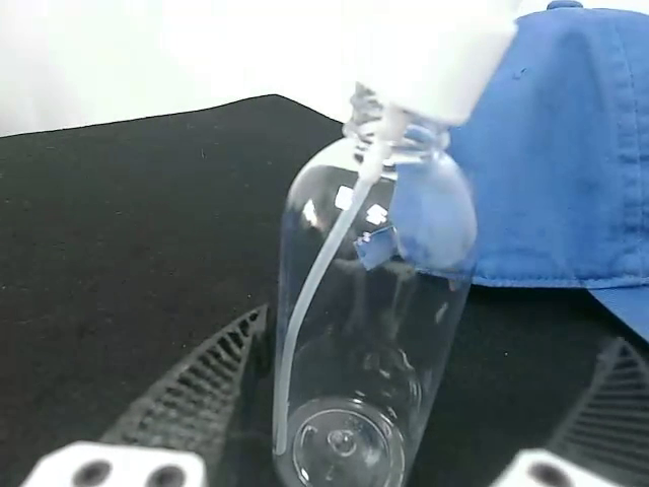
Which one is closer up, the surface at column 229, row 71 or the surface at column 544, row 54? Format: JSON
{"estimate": "surface at column 544, row 54"}

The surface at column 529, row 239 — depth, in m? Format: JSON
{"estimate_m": 0.20}

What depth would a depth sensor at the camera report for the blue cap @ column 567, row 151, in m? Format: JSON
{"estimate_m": 0.19}

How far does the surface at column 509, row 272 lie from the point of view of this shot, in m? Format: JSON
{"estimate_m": 0.20}

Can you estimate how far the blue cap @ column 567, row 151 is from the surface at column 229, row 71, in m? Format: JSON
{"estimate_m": 0.45}

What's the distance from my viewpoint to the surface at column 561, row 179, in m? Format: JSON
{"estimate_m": 0.19}

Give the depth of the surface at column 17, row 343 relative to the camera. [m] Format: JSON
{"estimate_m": 0.16}

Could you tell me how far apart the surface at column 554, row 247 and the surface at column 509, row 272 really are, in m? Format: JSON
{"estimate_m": 0.02}

